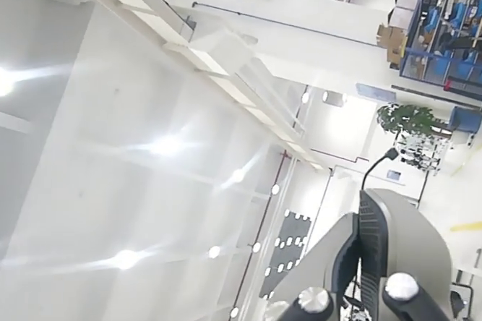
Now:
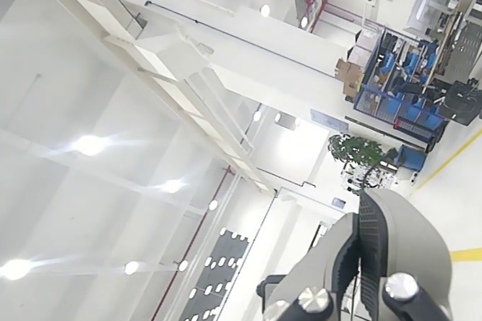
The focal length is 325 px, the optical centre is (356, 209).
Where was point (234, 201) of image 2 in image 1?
[294, 183]
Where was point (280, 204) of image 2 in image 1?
[337, 182]
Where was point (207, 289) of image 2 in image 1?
[280, 267]
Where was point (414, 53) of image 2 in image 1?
[461, 3]
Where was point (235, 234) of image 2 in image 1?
[298, 215]
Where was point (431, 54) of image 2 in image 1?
[480, 0]
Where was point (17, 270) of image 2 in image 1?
[127, 260]
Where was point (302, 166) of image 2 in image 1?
[354, 142]
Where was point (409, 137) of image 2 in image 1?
[462, 97]
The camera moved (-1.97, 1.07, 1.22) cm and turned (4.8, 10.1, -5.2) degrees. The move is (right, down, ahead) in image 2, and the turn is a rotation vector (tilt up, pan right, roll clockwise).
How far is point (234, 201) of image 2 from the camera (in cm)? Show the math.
In image 1: (294, 183)
Lens distortion: small
Corrected for the turn = (294, 183) rotated by (-4.8, -10.1, 5.2) degrees = (234, 201)
Disparity in x = 234 - 234 = 0 px, too small to triangulate
Depth by eye ~ 749.7 cm
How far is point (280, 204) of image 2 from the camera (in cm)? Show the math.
In image 1: (337, 182)
Lens distortion: small
Corrected for the turn = (337, 182) rotated by (-4.8, -10.1, 5.2) degrees = (280, 205)
Disparity in y = 205 - 204 = 1 px, too small to triangulate
Depth by eye ~ 745.1 cm
